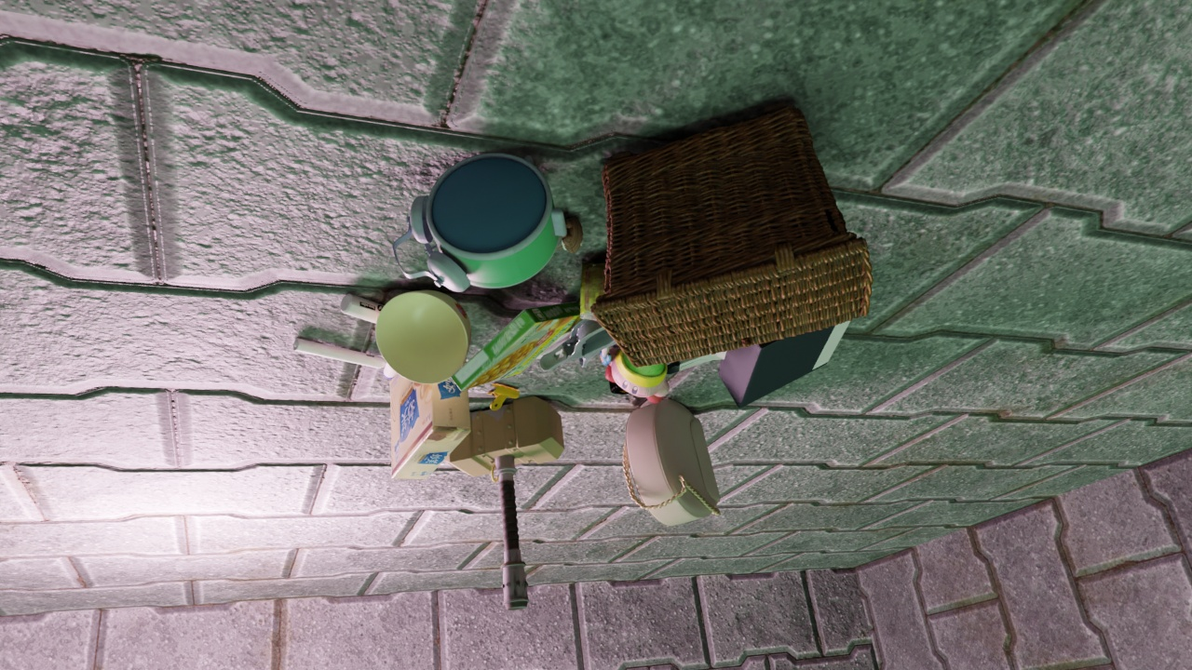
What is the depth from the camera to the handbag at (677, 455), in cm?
148.2
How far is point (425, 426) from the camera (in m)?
1.16
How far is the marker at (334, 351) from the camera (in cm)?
116.8
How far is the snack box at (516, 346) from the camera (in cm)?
107.2
